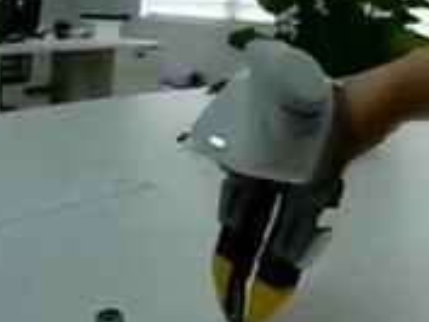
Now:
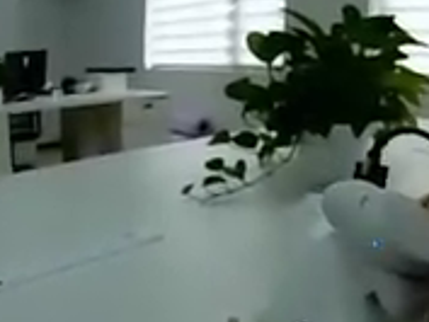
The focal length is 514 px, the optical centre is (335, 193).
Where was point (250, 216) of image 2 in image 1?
hidden
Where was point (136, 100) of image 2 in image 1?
[129, 48]
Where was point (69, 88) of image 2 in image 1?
[62, 32]
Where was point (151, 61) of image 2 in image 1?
[147, 10]
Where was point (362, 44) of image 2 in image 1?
[373, 4]
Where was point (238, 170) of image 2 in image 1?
hidden
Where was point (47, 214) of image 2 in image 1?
[35, 155]
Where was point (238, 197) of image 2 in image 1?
hidden
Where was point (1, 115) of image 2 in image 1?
out of view
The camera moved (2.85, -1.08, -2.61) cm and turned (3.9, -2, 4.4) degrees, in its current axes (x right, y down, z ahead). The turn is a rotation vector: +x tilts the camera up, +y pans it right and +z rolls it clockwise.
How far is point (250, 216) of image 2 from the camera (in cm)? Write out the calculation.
In image 1: hidden, so can't triangulate
Depth ~ 86.9 cm
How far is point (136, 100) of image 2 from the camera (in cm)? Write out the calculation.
In image 1: (129, 48)
Lens distortion: too large to triangulate
Depth ~ 301.1 cm
